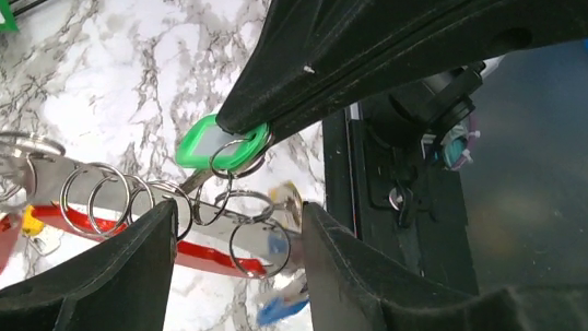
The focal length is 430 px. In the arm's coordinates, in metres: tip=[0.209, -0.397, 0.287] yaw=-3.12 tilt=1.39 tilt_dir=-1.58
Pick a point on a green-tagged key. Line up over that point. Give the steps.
Green-tagged key: at (206, 137)
Going straight down, the gripper lands at: (238, 212)
Gap right in the picture ≈ -0.013 m
Gap up in the picture ≈ 0.019 m
Picture right, in the arm's axes = (cos(yaw), sin(yaw)) = (cos(-3.12), sin(-3.12)) = (-1.000, -0.022)
Picture up, in the arm's axes = (-sin(yaw), cos(yaw)) = (0.022, -1.000)
Move = gap right × picture right + gap up × picture up = -0.013 × (-1.000, -0.022) + 0.019 × (0.022, -1.000) = (0.013, -0.019) m
Goal = tip + move = (0.209, -0.397) + (0.013, -0.019) = (0.222, -0.416) m
Distance to move = √(0.013² + (-0.019)²) = 0.023 m
Lined up already (within 0.02 m)? 0.023 ≥ 0.02, so no
